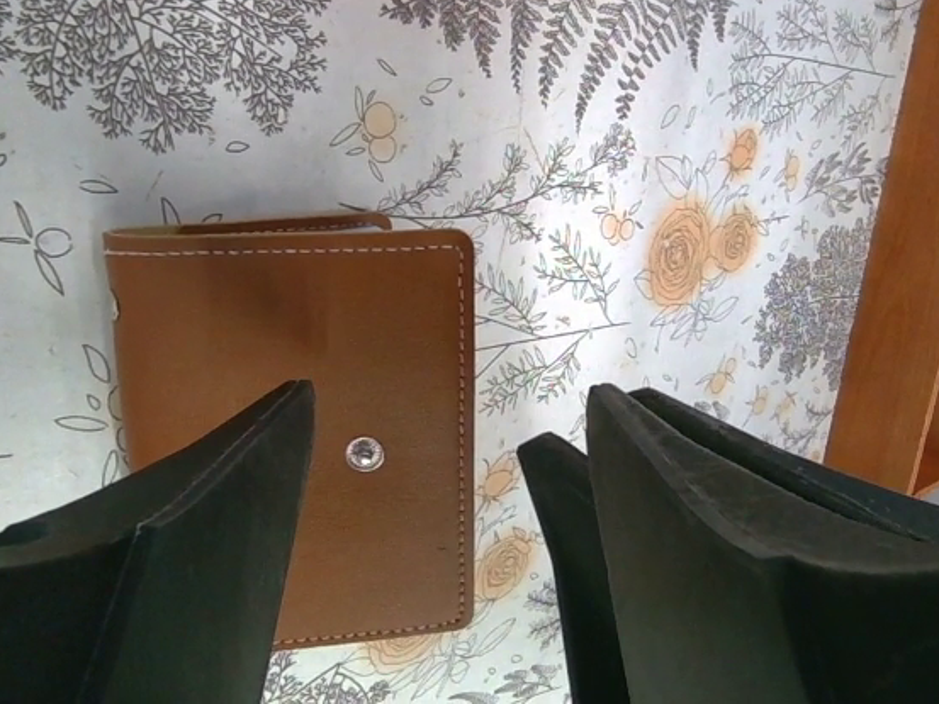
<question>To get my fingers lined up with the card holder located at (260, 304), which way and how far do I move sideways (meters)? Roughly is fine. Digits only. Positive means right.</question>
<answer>-0.04</answer>
